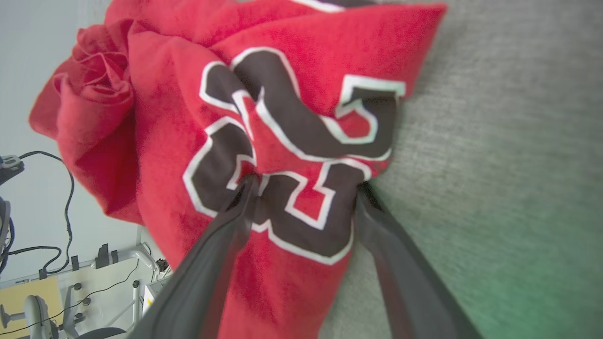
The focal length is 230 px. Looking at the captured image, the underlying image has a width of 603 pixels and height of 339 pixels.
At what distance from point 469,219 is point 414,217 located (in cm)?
1.6

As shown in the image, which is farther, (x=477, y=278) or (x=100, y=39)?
(x=100, y=39)

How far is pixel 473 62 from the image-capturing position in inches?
2.29

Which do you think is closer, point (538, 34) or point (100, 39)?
point (538, 34)

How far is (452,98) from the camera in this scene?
6.3 centimetres

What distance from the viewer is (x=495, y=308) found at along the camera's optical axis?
6.4 centimetres

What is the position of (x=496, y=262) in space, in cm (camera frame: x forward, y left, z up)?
(6.2, -5.5, -2.7)

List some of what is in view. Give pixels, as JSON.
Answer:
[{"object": "black white-outlined number", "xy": [291, 141]}]

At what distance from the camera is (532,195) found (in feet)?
0.179

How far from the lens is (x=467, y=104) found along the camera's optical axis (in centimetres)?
6.0

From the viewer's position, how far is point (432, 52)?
0.211 ft

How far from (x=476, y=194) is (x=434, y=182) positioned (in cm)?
1.1

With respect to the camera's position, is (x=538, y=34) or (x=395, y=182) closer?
(x=538, y=34)

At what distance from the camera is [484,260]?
0.209 feet

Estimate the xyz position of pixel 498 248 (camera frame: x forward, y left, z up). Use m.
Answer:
(0.061, -0.055, -0.023)

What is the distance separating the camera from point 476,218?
0.207 ft
